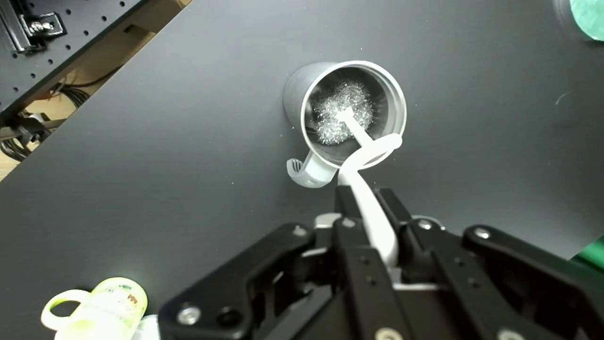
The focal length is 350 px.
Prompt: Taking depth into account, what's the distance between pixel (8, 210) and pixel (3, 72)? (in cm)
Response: about 19.4 centimeters

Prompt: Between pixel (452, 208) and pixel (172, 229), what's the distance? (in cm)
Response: about 44.3 centimeters

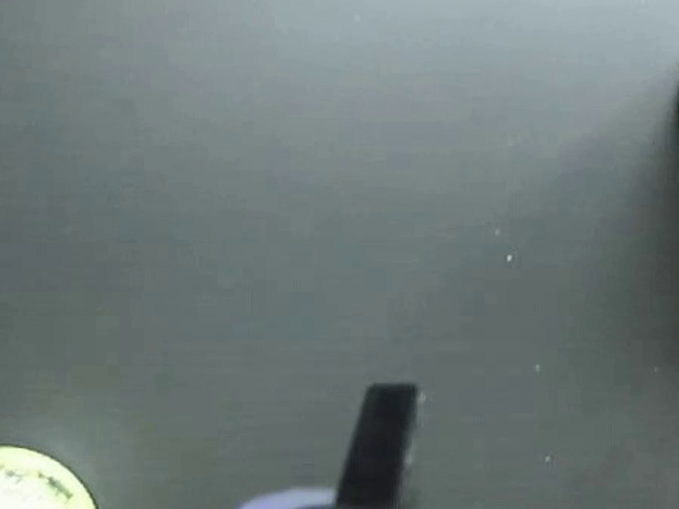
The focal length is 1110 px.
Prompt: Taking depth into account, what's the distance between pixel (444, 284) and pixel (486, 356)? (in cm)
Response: about 3.8 centimeters

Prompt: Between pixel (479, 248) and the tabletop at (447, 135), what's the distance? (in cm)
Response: about 5.2 centimeters

